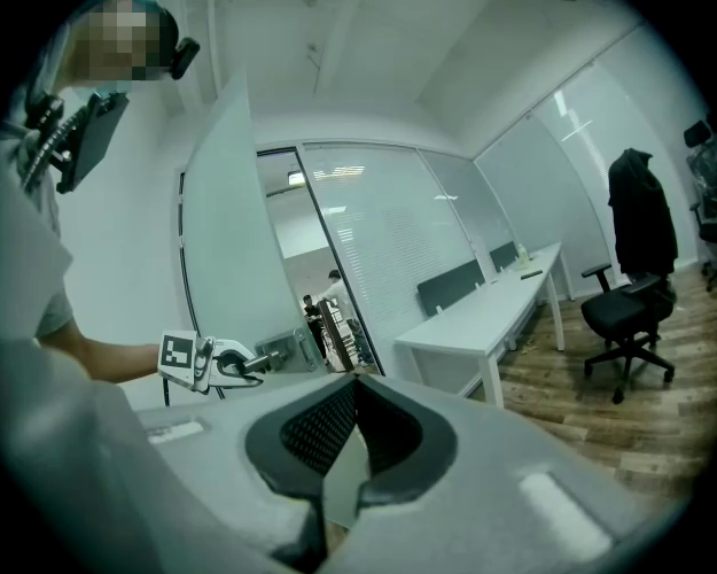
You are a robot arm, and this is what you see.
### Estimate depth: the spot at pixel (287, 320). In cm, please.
roughly 83.0 cm

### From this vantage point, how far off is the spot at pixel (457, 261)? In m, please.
roughly 1.310 m

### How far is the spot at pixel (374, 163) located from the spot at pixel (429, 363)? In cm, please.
roughly 156.4 cm

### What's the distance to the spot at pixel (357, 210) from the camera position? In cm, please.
roughly 109.7 cm

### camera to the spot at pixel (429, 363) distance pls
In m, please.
roughly 1.034 m

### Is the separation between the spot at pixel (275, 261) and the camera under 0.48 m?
no

